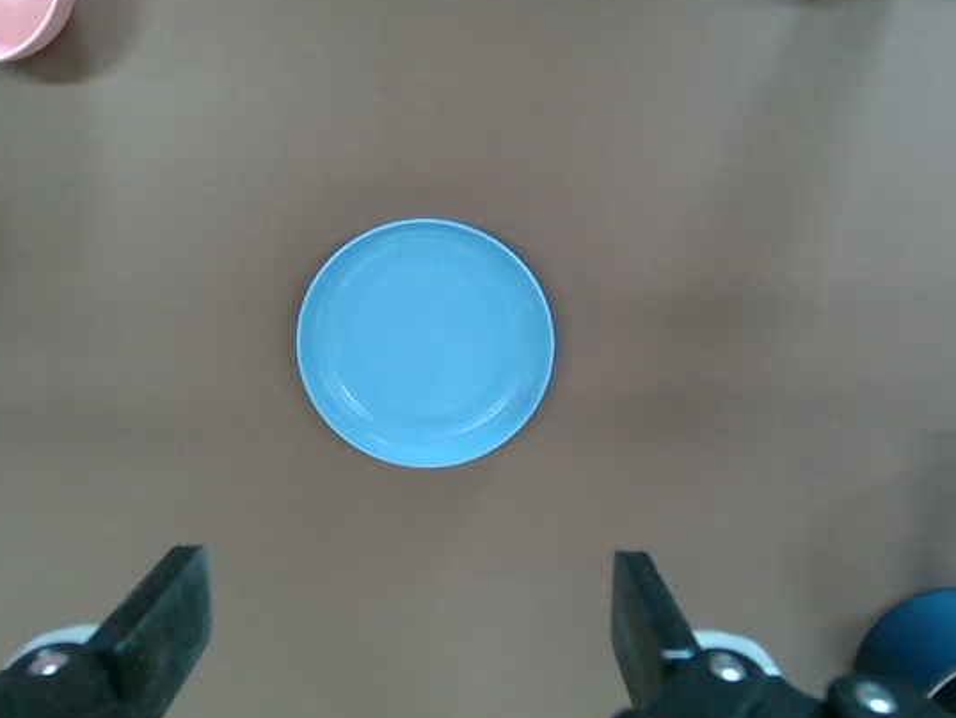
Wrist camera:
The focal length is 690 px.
Prompt: How broad is the blue plate?
Response: 19.9 centimeters

